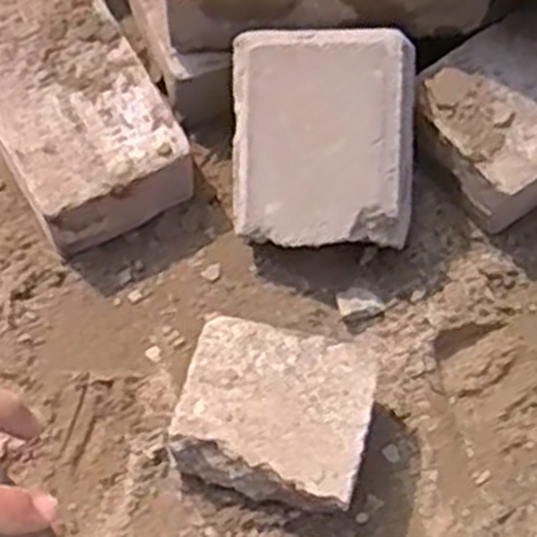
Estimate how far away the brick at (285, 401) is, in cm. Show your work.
Edge pixels: (179, 394), (367, 436)
Physical size ≈ 11.5 cm
Size in the image = √((367 - 179)² + (436 - 394)²) = 193 px
Focal length ≈ 940 px
Distance = focal length × physical size / size in the image = 940 × 11.5 / 193 = 56.0 cm
